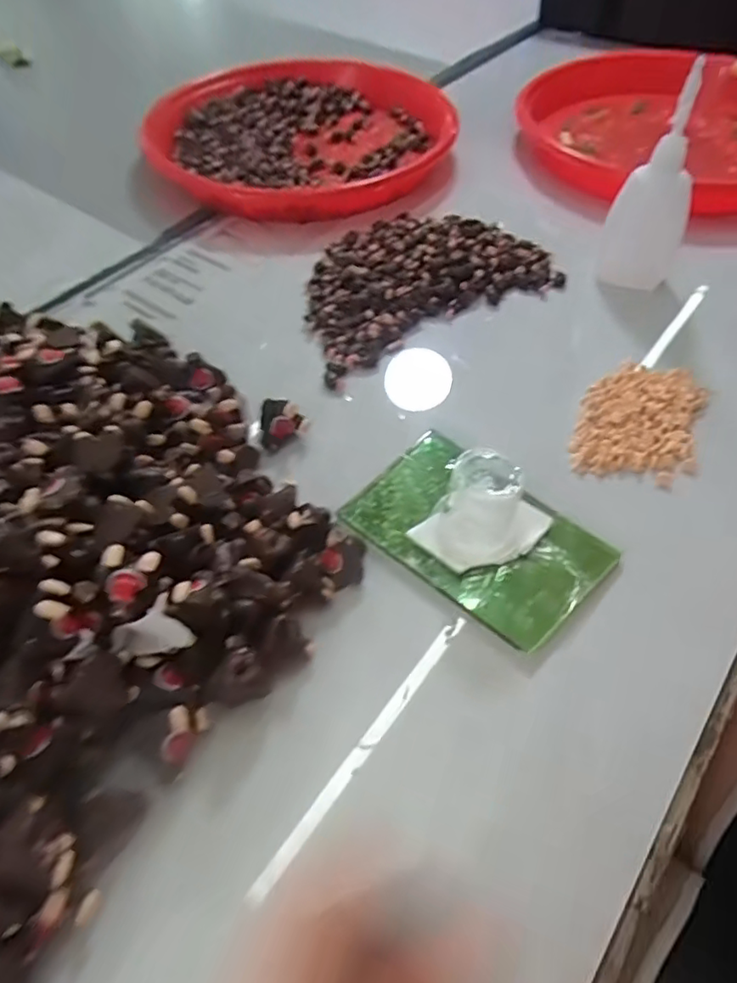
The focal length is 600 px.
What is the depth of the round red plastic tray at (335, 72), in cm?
47.3
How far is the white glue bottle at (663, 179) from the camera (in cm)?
34.3
